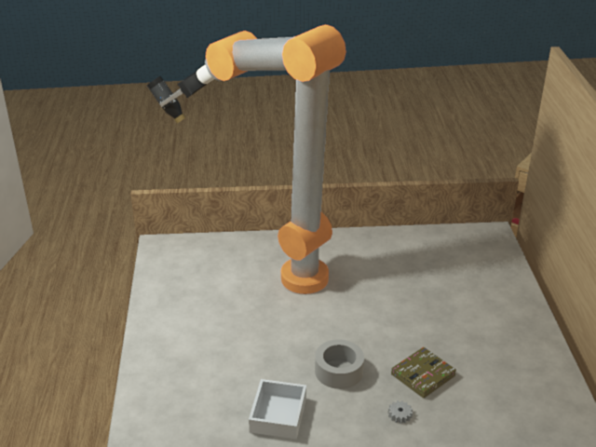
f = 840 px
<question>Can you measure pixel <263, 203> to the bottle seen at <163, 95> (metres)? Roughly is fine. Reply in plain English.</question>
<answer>Best guess: 0.4 metres.</answer>
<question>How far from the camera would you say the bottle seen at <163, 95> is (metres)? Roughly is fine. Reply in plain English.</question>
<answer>Roughly 2.2 metres.</answer>
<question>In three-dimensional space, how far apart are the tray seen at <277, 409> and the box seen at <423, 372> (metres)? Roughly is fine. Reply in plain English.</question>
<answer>Roughly 0.3 metres.</answer>
